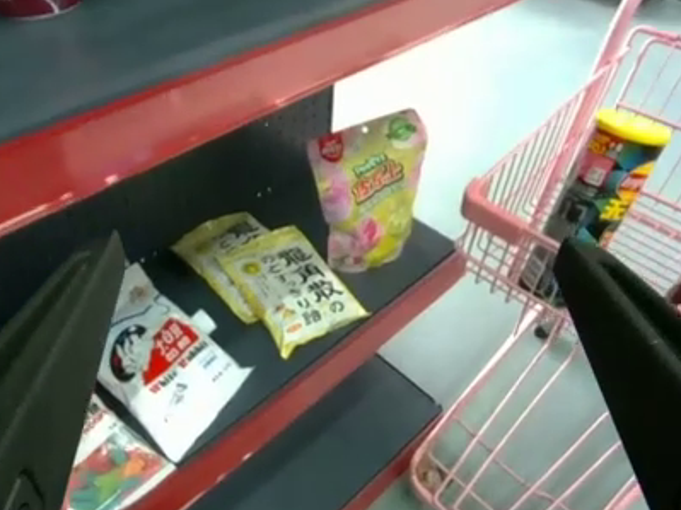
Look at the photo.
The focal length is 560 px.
Quick one: depth of the point at (345, 415)? Use cm. Format: JSON
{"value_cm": 100}
how far away is the point at (318, 243) from the camera in this shot
Use cm. Format: JSON
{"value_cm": 80}
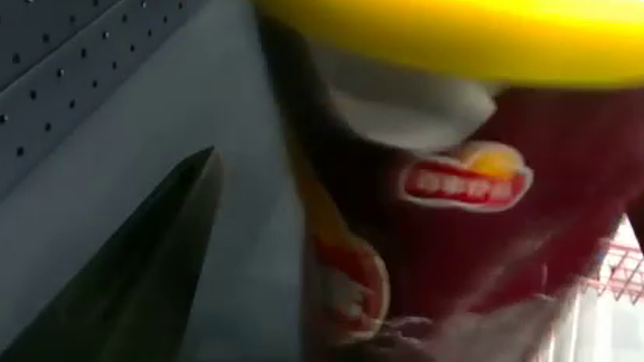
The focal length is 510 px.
Quick one: depth of the point at (21, 264)? Use cm. Format: JSON
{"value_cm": 28}
how far away is the point at (56, 159) from the camera in this shot
Use cm. Format: JSON
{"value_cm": 34}
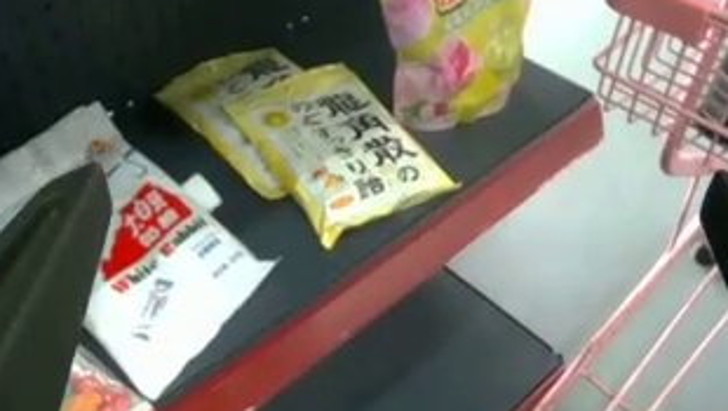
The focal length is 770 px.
Quick one: depth of the point at (515, 10)? Use cm. Format: JSON
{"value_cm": 67}
how far away is the point at (59, 38) from the camera in this shot
Use cm. Format: JSON
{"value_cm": 62}
